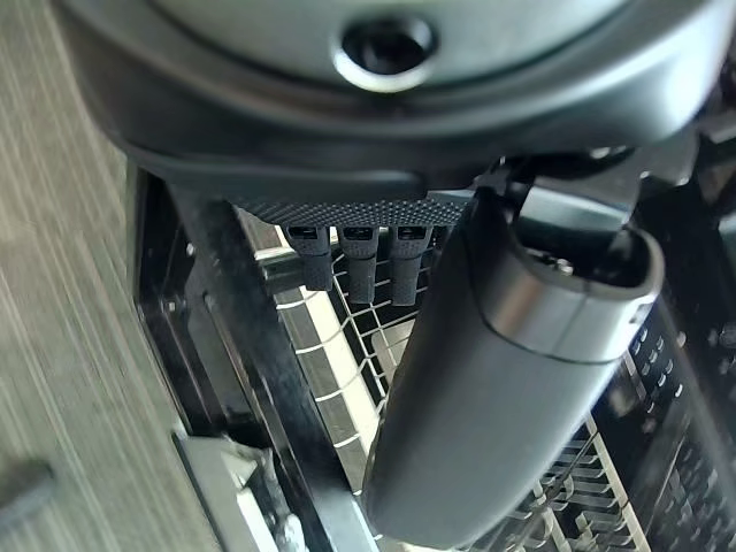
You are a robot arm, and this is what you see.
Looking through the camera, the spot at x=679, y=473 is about 33 centimeters away.
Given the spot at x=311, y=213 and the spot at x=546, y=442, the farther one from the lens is the spot at x=311, y=213.
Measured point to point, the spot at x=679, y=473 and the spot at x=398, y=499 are 40 centimeters apart.
